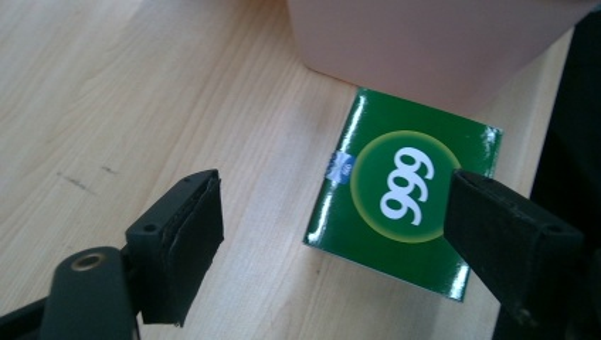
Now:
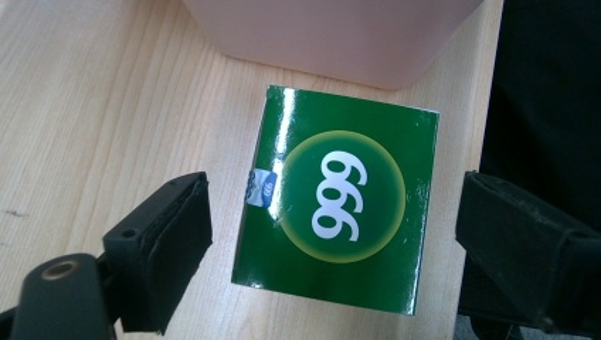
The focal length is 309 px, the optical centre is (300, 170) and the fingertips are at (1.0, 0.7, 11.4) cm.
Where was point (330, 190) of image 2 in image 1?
[399, 179]
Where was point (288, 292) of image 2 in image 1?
[349, 258]
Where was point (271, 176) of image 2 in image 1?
[350, 159]
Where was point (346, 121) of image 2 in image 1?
[421, 124]
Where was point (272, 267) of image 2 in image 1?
[341, 234]
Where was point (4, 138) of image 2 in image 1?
[115, 108]
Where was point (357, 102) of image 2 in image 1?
[432, 111]
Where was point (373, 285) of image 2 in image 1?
[428, 267]
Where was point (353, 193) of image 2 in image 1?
[420, 184]
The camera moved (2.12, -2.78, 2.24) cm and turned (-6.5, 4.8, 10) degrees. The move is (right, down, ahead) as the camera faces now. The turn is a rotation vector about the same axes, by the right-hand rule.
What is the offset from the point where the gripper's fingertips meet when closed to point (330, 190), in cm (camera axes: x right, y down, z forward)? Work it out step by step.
In image 1: (399, 179)
Lens distortion: small
Corrected for the turn = (399, 179) rotated by (6.5, -4.8, -10) degrees = (369, 129)
Parallax in y = 129 - 190 = -61 px
Pixels from centre = 129 - 170 = -41 px
Depth = (focal length * move down - pixels from centre * move ahead) / parallax = (309 * (-2.78) - (-41) * 2.24) / (-61) = (-859.02 - (-91.84)) / (-61) = -767.18 / (-61) = 12.6 cm
Right of the camera = (x - centre x) * depth / focal length = (330 - 300) * 12.6 / 309 = 1.2 cm
Down from the camera = (y - centre y) * depth / focal length = (190 - 170) * 12.6 / 309 = 0.8 cm
Offset = (right, down, depth) - fingertips = (1.2, 0.8, 12.6) - (1.0, 0.7, 11.4) = (0.2, 0.1, 1.2) cm
Between the fingers? maybe
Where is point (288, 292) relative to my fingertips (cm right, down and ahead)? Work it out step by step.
In image 1: (349, 258)
Lens distortion: small
Corrected for the turn = (349, 258) rotated by (6.5, -4.8, -10) degrees = (333, 213)
Parallax in y = 213 - 292 = -79 px
Pixels from centre = 213 - 170 = 43 px
Depth = (focal length * move down - pixels from centre * move ahead) / parallax = (309 * (-2.78) - 43 * 2.24) / (-79) = (-859.02 - 96.32) / (-79) = -955.34 / (-79) = 12.1 cm
Right of the camera = (x - centre x) * depth / focal length = (288 - 300) * 12.1 / 309 = -0.5 cm
Down from the camera = (y - centre y) * depth / focal length = (292 - 170) * 12.1 / 309 = 4.8 cm
Offset = (right, down, depth) - fingertips = (-0.5, 4.8, 12.1) - (1.0, 0.7, 11.4) = (-1.5, 4.1, 0.7) cm
Between the fingers? no
